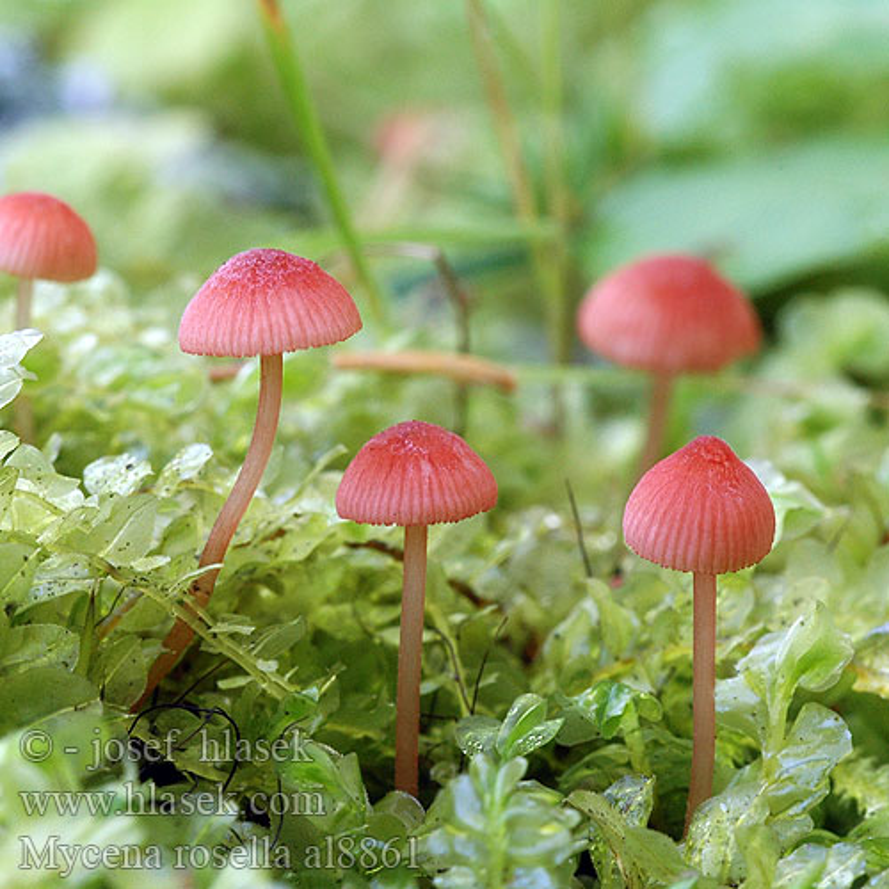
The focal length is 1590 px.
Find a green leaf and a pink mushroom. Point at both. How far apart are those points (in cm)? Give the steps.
Green leaf: at (525, 728), depth ≈ 11.8 cm
Pink mushroom: at (265, 331), depth ≈ 11.7 cm
Offset in the image plane ≈ 3.5 cm
Depth offset = 11.8 − 11.7 = 0.1 cm
Total distance = √(offset in the image plane² + depth offset²) = √(3.5² + 0.1²) = 3.5 cm
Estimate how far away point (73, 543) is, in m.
0.12
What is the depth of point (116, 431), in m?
0.16
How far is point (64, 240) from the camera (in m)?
0.14
